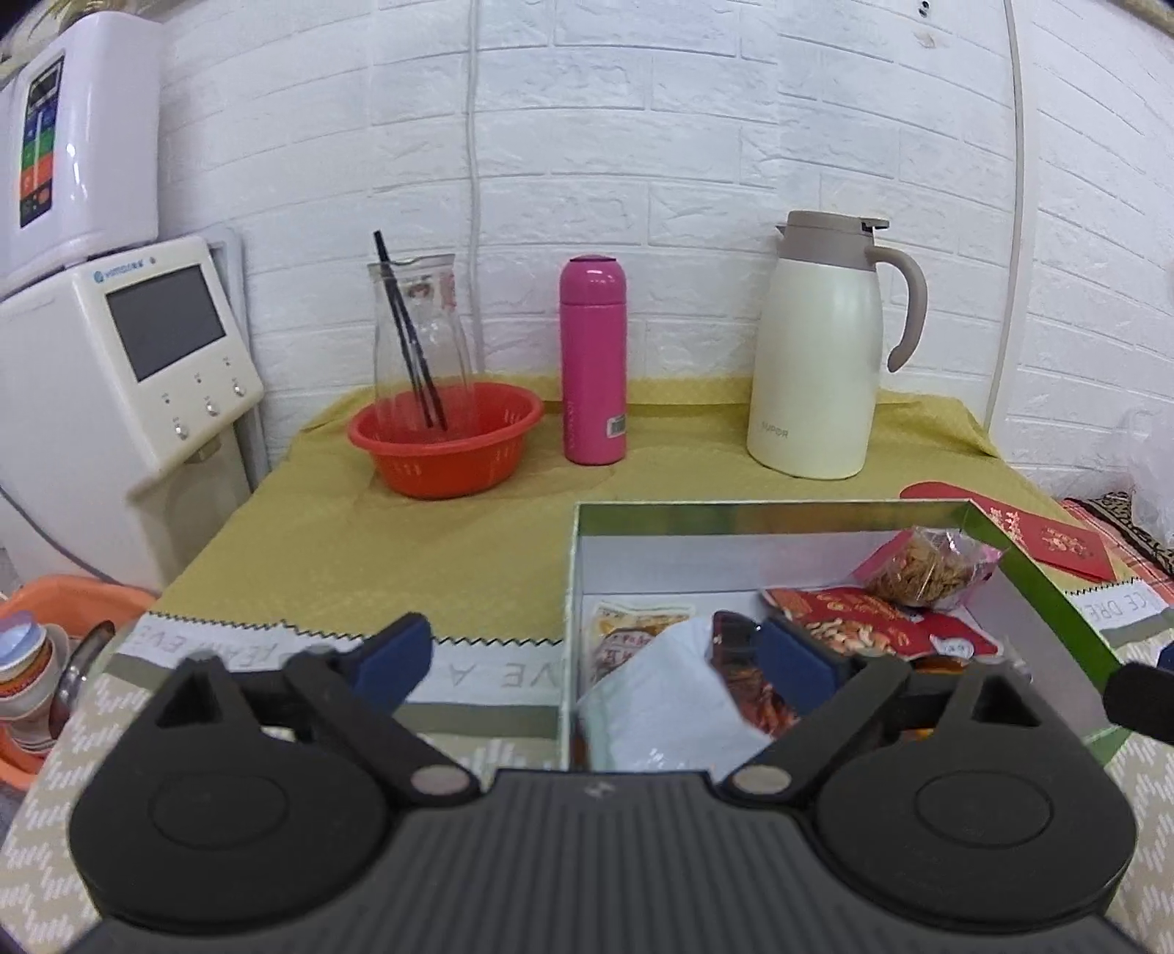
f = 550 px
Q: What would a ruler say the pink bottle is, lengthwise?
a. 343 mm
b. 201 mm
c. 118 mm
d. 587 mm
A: b
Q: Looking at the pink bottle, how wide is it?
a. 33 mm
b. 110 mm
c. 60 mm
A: c
